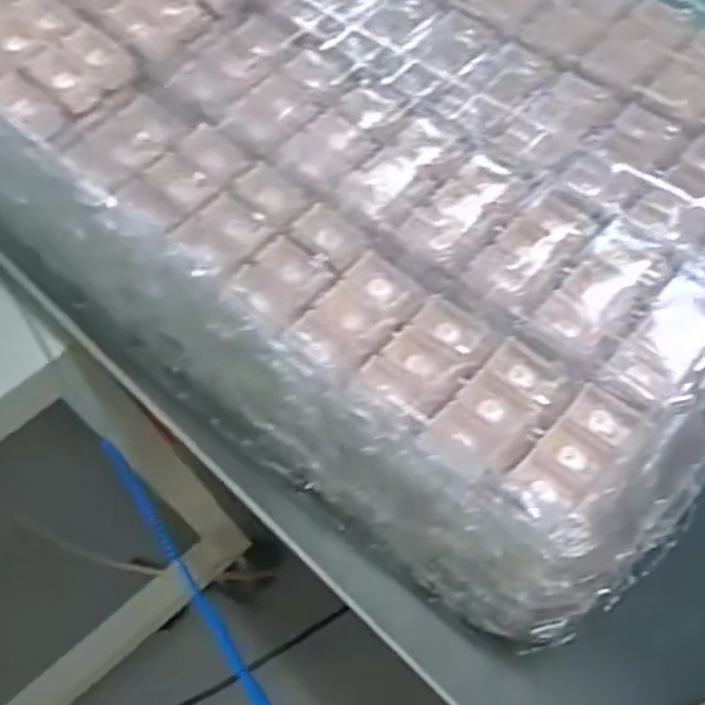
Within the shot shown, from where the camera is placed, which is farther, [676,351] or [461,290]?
[461,290]

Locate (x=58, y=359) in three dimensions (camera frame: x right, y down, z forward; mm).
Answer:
(-214, 9, 631)

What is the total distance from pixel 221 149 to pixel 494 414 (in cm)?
21.3

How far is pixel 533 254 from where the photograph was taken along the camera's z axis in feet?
1.262

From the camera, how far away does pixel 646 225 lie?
0.378 meters

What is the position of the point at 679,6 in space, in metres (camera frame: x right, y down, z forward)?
(0.193, -0.201, 0.456)

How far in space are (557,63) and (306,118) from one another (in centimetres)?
14.5

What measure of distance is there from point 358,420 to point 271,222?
0.132 meters

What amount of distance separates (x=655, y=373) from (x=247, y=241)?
0.689 feet

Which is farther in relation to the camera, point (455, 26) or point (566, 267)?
point (455, 26)

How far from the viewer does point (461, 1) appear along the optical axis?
48.9cm

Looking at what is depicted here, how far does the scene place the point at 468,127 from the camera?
0.437 m

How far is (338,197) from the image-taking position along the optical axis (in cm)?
42.0

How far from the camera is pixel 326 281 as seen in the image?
0.395 m

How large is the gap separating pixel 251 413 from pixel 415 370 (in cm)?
8.8

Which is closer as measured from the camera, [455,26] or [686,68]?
[686,68]

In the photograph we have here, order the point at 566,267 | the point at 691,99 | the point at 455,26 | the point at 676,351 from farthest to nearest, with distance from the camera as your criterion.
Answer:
the point at 455,26
the point at 691,99
the point at 566,267
the point at 676,351

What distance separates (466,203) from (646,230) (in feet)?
0.303

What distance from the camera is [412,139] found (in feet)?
1.433

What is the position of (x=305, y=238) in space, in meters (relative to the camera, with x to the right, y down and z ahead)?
(-0.020, -0.055, 0.411)

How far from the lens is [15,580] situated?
1.116 metres

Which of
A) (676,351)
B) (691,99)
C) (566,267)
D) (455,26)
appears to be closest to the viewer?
(676,351)

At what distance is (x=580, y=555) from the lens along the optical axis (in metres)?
0.277
